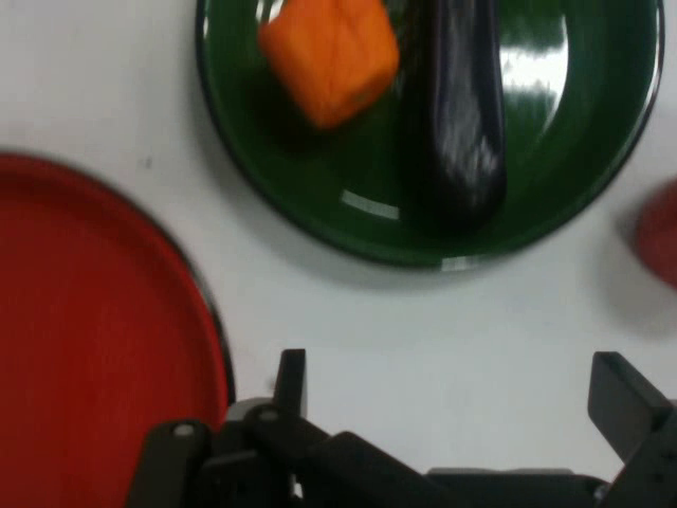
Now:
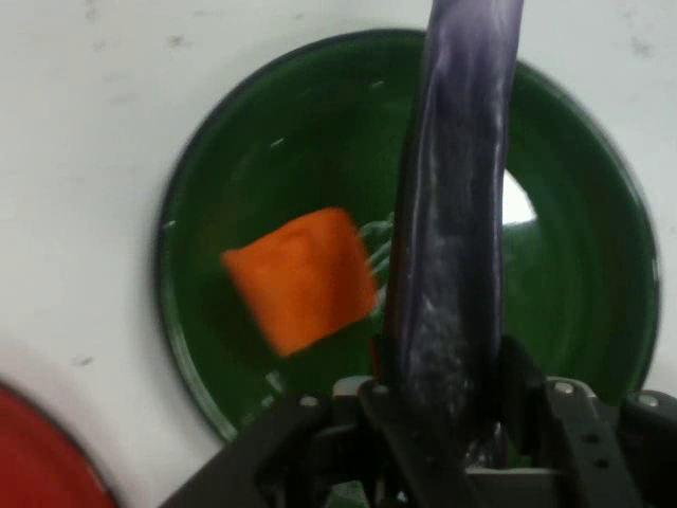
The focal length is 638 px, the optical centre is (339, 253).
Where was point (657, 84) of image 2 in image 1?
out of view
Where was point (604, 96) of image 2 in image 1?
out of view
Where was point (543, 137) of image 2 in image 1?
out of view
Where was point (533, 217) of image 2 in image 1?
out of view
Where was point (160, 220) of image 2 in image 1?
[194, 8]
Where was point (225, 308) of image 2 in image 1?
[263, 92]
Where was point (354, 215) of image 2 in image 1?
out of view
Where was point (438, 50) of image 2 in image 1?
out of view
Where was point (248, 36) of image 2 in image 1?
out of view
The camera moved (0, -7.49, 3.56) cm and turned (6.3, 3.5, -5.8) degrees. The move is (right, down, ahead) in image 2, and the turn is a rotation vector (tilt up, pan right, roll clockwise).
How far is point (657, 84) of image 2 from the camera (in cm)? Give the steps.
Same point in image 1: out of view, so can't triangulate
Depth by eye ≈ 33.4 cm
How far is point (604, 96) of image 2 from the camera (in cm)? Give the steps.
Same point in image 1: out of view, so can't triangulate
Depth by eye ≈ 33.0 cm
